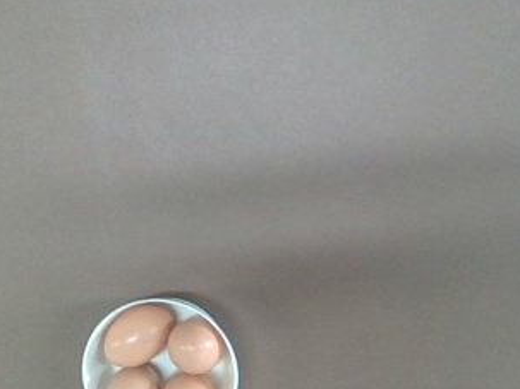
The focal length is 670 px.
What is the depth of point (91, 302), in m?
0.548
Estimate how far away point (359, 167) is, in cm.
51.9
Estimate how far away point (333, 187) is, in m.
0.522
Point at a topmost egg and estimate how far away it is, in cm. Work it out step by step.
Pixel: (136, 336)
Opposite edges: (122, 365), (153, 304)
Span in the image = √((153 - 122)² + (365 - 304)²) = 68 px
Physical span ≈ 5.2 cm
Depth = focal length · physical span / span in the image = 670 · 5.2 / 68 = 51.2 cm
